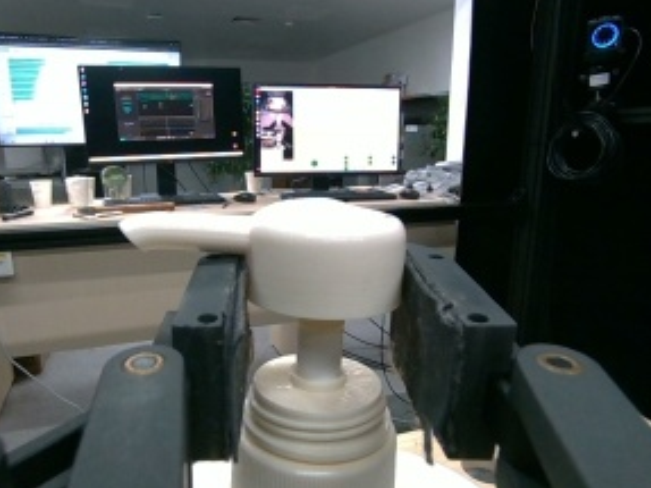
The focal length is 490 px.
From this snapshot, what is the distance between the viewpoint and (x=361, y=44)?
6029 mm

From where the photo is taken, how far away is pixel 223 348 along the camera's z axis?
0.07 m

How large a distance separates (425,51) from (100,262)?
4759 millimetres

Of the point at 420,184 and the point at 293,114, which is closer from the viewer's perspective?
the point at 293,114

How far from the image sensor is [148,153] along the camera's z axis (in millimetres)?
1789

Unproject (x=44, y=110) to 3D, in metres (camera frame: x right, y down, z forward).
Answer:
(-2.079, -0.991, 3.462)

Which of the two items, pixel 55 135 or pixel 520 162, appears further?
pixel 55 135

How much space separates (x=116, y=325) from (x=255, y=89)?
966 mm

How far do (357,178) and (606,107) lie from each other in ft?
3.26

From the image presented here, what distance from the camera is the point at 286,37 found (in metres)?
5.67

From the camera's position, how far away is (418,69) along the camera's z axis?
544.7 centimetres

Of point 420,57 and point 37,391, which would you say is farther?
point 420,57

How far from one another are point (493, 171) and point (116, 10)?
4726 mm

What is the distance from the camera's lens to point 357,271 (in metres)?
0.09

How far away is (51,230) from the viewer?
0.95m

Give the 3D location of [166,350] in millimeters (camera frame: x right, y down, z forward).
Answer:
(-24, 16, 72)

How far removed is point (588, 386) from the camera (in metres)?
0.07

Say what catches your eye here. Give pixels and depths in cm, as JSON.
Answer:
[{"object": "ribbed collar", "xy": [316, 441], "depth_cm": 9.0}]
